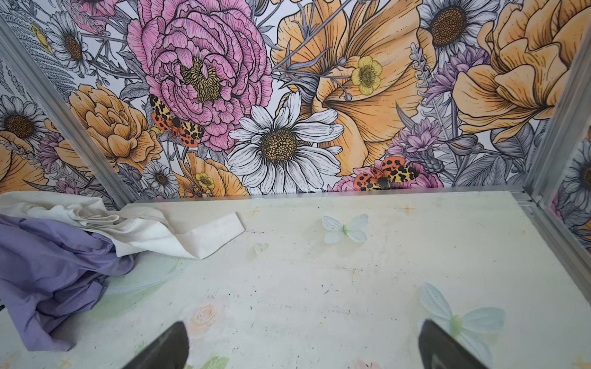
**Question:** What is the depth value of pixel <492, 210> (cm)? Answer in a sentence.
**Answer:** As far as I can tell, pixel <492, 210> is 45 centimeters from the camera.

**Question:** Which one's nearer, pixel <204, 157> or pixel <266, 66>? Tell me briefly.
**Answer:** Depth-wise, of pixel <204, 157> and pixel <266, 66>, the nearer is pixel <266, 66>.

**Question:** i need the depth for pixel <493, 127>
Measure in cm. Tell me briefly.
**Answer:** Looking through the camera, pixel <493, 127> is about 46 centimeters away.

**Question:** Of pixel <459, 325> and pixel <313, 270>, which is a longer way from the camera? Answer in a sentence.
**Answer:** In this photo, of pixel <459, 325> and pixel <313, 270>, the more distant one is pixel <313, 270>.

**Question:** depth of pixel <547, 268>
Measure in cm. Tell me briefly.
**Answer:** The camera is separated from pixel <547, 268> by 33 centimeters.

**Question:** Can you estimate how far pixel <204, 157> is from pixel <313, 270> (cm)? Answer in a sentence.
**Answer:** Pixel <204, 157> lies at a distance from pixel <313, 270> of about 46 centimeters.

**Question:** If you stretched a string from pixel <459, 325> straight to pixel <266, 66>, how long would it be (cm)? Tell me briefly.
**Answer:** The 3D distance between pixel <459, 325> and pixel <266, 66> comes to 55 centimeters.

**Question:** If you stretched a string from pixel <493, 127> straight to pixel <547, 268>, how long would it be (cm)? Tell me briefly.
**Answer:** As the crow flies, pixel <493, 127> to pixel <547, 268> is 26 centimeters.

